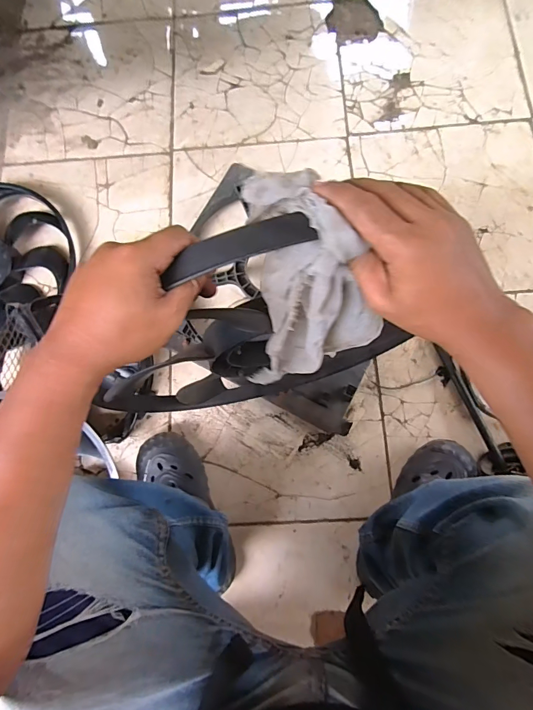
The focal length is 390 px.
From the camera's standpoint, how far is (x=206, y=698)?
310mm

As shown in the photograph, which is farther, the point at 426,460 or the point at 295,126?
the point at 295,126

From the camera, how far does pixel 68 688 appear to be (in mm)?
269

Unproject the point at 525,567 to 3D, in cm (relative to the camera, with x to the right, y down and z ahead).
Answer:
(19.3, 15.8, 28.9)

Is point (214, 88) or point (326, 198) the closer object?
point (326, 198)

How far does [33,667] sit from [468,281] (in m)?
0.386

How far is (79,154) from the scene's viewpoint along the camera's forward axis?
88.0 cm

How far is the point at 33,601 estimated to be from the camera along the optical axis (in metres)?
0.242

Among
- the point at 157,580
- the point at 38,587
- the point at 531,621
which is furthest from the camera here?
the point at 157,580

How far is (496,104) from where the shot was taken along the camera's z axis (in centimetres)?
83.0

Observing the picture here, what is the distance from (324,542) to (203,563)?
0.232m

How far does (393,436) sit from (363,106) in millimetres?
719

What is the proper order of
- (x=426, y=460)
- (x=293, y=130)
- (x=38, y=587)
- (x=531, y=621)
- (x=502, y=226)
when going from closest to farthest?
(x=38, y=587) < (x=531, y=621) < (x=426, y=460) < (x=502, y=226) < (x=293, y=130)

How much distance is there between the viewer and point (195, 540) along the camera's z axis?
557mm

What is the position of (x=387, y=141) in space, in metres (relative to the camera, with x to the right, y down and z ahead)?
(0.265, -0.465, 0.846)

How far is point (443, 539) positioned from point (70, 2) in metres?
1.320

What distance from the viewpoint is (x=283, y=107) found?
0.877 metres

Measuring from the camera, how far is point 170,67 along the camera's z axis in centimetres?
90.6

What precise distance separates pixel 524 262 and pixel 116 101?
95.2 centimetres

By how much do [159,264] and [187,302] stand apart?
0.033 m

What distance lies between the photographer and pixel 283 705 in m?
0.316

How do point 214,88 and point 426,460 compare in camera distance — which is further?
point 214,88

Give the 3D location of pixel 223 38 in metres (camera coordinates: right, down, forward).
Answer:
(-0.101, -0.742, 0.909)
